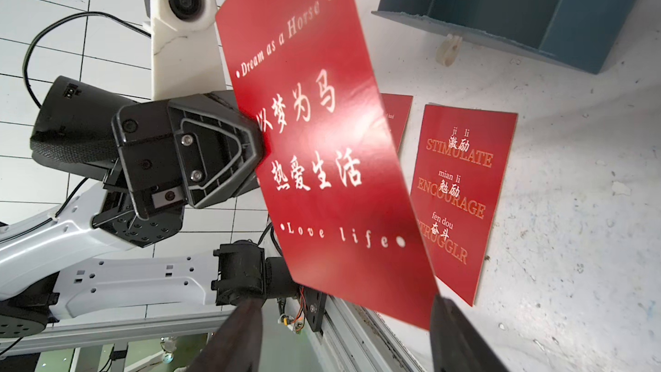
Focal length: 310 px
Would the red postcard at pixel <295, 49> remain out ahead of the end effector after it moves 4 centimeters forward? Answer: yes
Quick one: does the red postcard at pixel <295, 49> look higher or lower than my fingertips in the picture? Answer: higher
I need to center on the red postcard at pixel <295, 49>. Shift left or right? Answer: left
